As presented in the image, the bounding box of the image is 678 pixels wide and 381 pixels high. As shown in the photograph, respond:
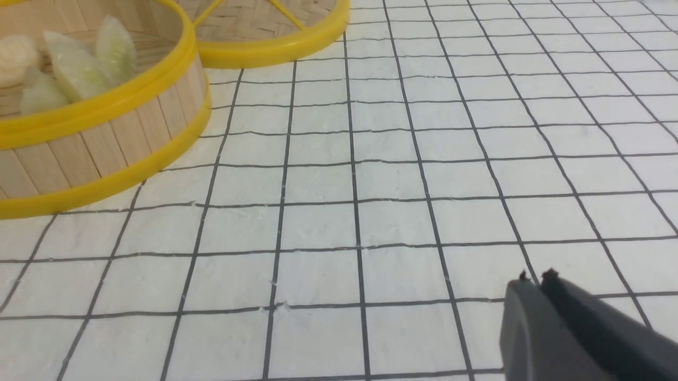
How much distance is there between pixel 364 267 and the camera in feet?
0.899

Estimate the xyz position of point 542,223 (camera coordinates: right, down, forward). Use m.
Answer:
(0.118, 0.014, 0.293)

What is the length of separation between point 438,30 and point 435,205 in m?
0.255

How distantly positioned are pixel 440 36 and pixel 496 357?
345mm

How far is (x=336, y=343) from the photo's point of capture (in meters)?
0.240

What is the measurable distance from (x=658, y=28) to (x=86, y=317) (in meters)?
0.540

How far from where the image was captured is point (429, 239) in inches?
11.31

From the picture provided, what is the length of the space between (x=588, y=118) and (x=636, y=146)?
0.041 metres

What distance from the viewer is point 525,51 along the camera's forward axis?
1.473ft

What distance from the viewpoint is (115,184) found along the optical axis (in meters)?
0.322

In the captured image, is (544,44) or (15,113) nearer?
(15,113)

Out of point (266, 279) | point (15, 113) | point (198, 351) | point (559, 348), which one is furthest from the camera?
point (15, 113)

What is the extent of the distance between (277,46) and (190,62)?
0.115 metres

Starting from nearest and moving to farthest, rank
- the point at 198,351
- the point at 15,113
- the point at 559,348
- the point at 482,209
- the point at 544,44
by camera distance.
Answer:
the point at 559,348, the point at 198,351, the point at 482,209, the point at 15,113, the point at 544,44

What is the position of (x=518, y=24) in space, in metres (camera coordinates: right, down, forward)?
(0.172, -0.179, 0.491)

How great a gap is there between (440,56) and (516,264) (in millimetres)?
247

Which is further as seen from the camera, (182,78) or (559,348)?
(182,78)

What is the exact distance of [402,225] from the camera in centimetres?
29.6

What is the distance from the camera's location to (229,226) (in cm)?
30.1

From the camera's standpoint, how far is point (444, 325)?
0.245 metres

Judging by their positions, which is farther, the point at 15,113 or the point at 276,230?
the point at 15,113

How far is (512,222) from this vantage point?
0.966 feet

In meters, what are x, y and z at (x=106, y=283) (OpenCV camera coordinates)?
(-0.136, 0.047, 0.271)
